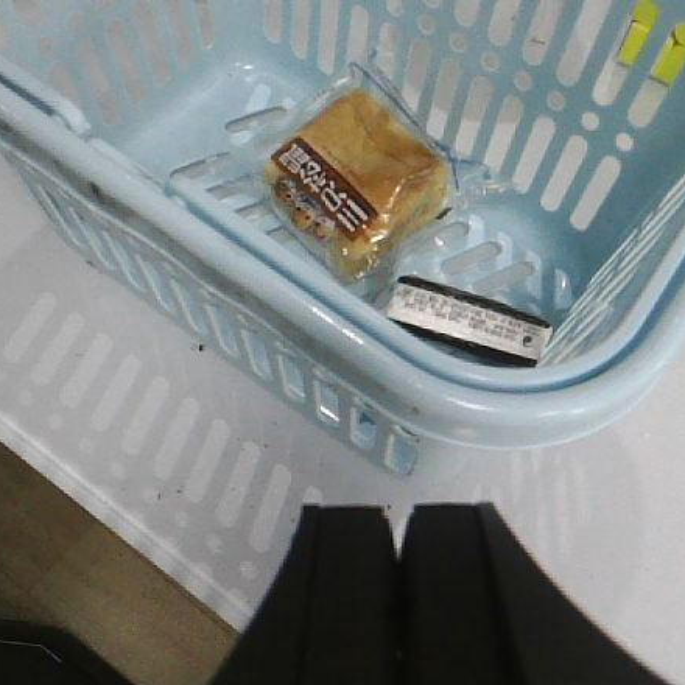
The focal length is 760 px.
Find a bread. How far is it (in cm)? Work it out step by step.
Location: (355, 179)
Edge pixels: (310, 122), (405, 237)
Span in pixels = sqrt((405 - 310)**2 + (237 - 122)**2) = 149 px
Actual span ~ 7.6 cm
Distance from the camera = focal length * actual span / span in pixels = 760 * 7.6 / 149 = 38.8 cm
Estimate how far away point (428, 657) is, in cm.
8.1
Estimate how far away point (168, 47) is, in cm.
42.2
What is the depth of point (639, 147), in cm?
35.4
